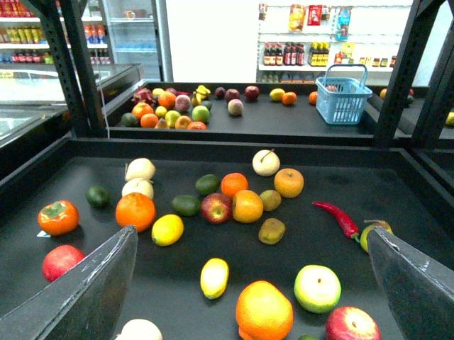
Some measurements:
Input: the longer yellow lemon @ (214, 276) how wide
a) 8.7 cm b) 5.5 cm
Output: b
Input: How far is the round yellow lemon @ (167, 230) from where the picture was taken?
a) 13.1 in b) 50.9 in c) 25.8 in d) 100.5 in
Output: c
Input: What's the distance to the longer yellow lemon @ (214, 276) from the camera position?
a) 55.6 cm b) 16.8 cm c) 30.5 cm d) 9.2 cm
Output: a
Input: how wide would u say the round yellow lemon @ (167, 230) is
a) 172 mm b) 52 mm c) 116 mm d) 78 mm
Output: d
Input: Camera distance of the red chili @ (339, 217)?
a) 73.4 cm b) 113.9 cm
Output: a
